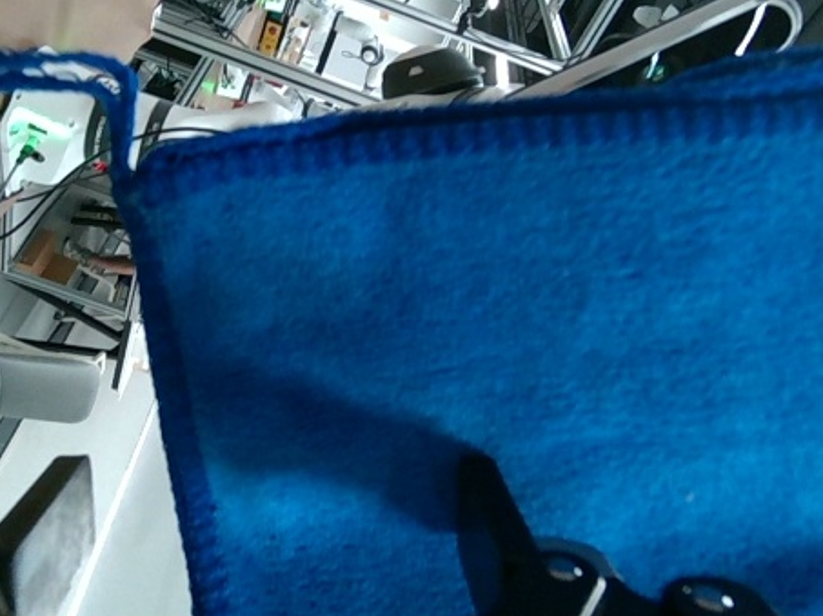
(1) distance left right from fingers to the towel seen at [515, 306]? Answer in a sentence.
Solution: The left/right displacement of the towel seen at [515, 306] relative to the tool tip is 4.8 centimeters to the right.
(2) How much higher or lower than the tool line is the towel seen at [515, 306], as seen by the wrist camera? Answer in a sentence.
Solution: Aligning the fingers with the towel seen at [515, 306], as seen in the wrist camera, takes a vertical move of 5.2 centimeters up.
